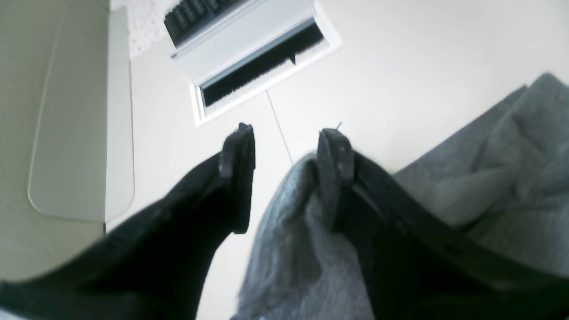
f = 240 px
Is the table at (x=422, y=66) nearer to the point the photo was taken from than the spot at (x=77, y=118)?
Answer: yes
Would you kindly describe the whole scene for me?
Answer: A crumpled grey cloth lies across a white tabletop, with two dark gripper fingers reaching in from the bottom of the view. Near the top, the tabletop has a white-framed rectangular fitting with dark slots. To the left, beyond the table, there is a pale grey panel with rounded corners.
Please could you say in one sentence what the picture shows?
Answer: The picture shows a robot-style gripper with two dark fingers over a rumpled grey cloth on a white table.
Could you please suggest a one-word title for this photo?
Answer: Fabric
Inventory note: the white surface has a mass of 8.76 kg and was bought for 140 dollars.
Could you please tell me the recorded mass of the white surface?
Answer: 8.76 kg
